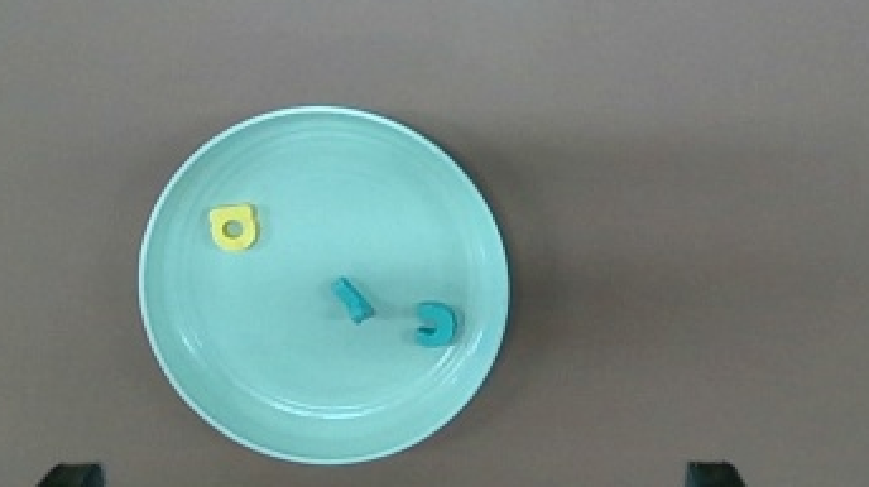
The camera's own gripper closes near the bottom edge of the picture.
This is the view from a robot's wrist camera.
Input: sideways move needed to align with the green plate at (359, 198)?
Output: 0.045 metres to the left.
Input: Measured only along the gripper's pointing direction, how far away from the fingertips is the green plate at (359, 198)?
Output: 0.368 metres.
